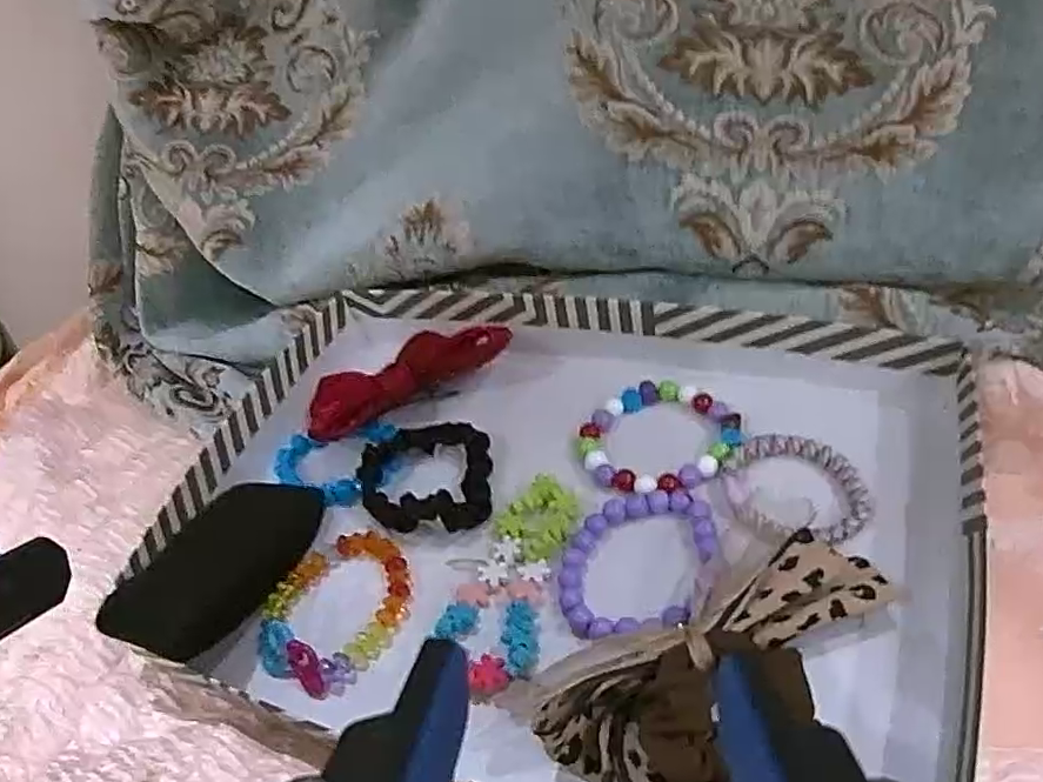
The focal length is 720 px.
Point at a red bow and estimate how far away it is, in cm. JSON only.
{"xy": [395, 379], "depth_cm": 33.5}
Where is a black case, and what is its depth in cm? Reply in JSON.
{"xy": [213, 573], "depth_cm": 25.6}
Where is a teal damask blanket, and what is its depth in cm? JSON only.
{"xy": [736, 2], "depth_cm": 28.7}
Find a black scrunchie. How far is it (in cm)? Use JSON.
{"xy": [430, 479], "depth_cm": 32.0}
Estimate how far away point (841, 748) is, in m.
0.088
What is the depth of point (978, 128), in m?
0.278
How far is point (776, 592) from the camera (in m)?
0.229
